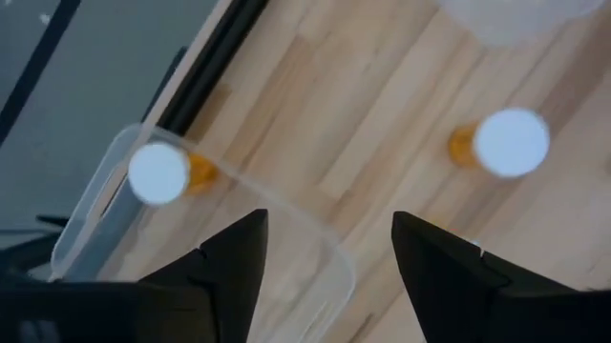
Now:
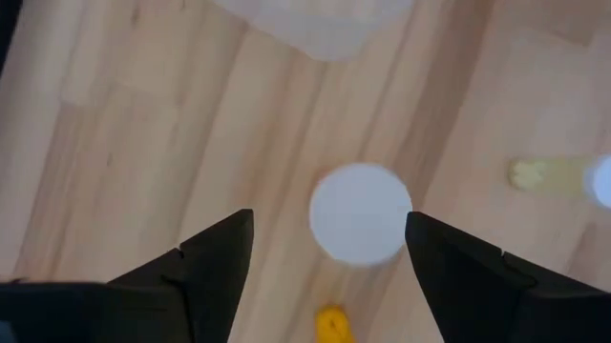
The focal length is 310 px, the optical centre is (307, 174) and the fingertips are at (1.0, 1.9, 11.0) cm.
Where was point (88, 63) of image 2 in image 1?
[321, 11]
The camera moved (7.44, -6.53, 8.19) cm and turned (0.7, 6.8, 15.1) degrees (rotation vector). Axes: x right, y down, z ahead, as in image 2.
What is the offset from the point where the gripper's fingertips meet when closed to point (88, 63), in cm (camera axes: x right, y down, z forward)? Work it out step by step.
Same point in image 1: (321, 11)
Lens distortion: small
With the camera's turn undone = (321, 11) rotated by (-0.7, -6.8, -15.1) degrees = (242, 21)
Parallax in x = 242 - 88 = 154 px
Pixels from centre = 242 - 307 = -65 px
Depth = (focal length · move right - pixels from centre · move ahead) / parallax = (310 · 7.44 - (-65) · 8.19) / 154 = (2306.4 - (-532.35)) / 154 = 2838.75 / 154 = 18.4 cm
Right of the camera ≈ -13.2 cm
Down from the camera ≈ -6.7 cm
From the fingertips = (right, down, depth) - fingertips = (-13.2, -6.7, 18.4) - (1.0, 1.9, 11.0) = (-14.2, -8.6, 7.4) cm
Between the fingers? no
